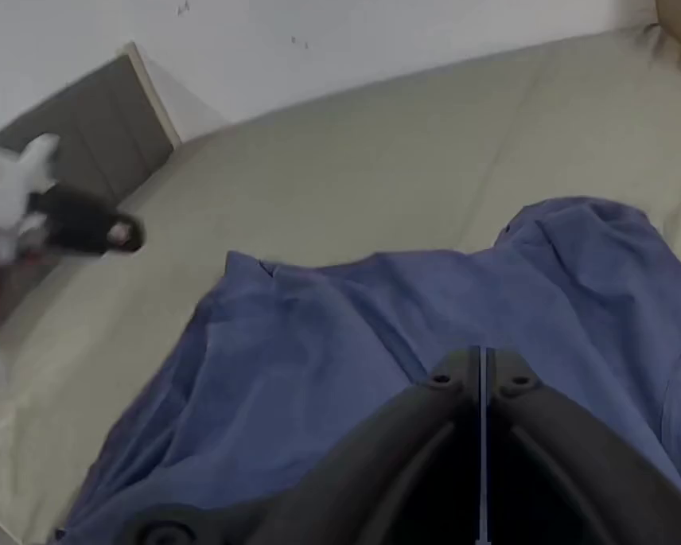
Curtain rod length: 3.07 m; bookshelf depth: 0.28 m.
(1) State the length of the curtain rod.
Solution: 3.07 m
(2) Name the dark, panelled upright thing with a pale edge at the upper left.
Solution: A headboard
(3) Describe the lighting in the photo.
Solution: Dim and fairly even
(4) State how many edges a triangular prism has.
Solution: Nine
(5) How far into the scene is the headboard located at (84, 112), counting from the camera?
Solution: Approx. 1161 mm.
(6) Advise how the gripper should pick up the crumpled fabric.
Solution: Pinch a raised fold or an edge gently and lift it slowly so the cloth doesn't snag.
